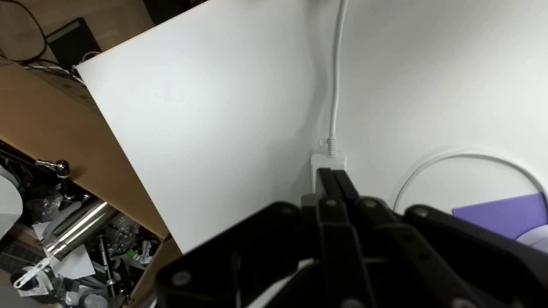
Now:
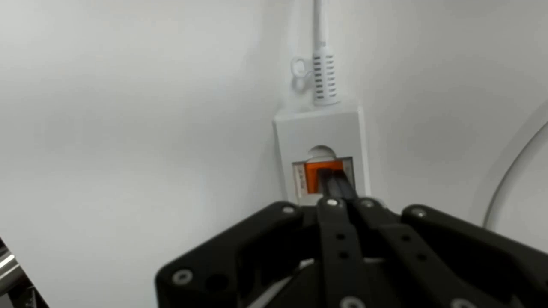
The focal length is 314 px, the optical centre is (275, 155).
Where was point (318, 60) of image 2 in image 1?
[330, 140]
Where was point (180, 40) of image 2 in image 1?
[268, 121]
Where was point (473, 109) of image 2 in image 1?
[390, 160]
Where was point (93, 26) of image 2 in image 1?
[227, 111]
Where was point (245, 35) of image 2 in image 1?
[298, 123]
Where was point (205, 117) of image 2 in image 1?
[275, 154]
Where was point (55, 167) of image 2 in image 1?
[193, 171]
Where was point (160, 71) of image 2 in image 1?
[256, 133]
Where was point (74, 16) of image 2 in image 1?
[218, 106]
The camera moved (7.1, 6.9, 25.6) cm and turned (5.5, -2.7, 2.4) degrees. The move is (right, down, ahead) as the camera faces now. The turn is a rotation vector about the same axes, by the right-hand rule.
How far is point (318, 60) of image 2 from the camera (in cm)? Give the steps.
Same point in image 1: (330, 140)
Lens distortion: small
Corrected for the turn = (330, 140) rotated by (-5.5, 2.7, -2.4) degrees = (345, 168)
Parallax in y = 168 - 60 = 108 px
Pixels from centre = 168 - 155 = 13 px
Depth = (focal length · move down - pixels from centre · move ahead) / parallax = (314 · 6.9 - 13 · 25.6) / 108 = (2166.6 - 332.8) / 108 = 1833.8 / 108 = 17.0 cm
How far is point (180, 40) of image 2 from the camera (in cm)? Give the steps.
Same point in image 1: (268, 121)
Lens distortion: small
Corrected for the turn = (268, 121) rotated by (-5.5, 2.7, -2.4) degrees = (282, 151)
Parallax in y = 151 - 40 = 111 px
Pixels from centre = 151 - 155 = -4 px
Depth = (focal length · move down - pixels from centre · move ahead) / parallax = (314 · 6.9 - (-4) · 25.6) / 111 = (2166.6 - (-102.4)) / 111 = 2269 / 111 = 20.4 cm
